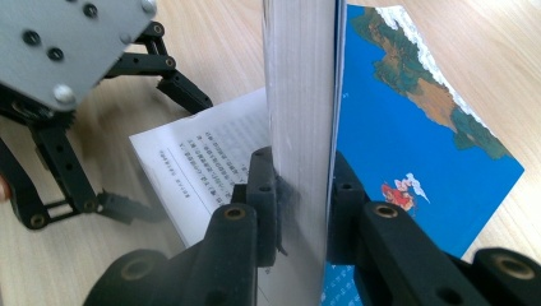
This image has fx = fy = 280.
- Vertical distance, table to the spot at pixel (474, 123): 0.021 m
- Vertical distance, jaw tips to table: 0.102 m
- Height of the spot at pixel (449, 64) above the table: 0.000 m
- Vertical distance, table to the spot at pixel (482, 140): 0.018 m
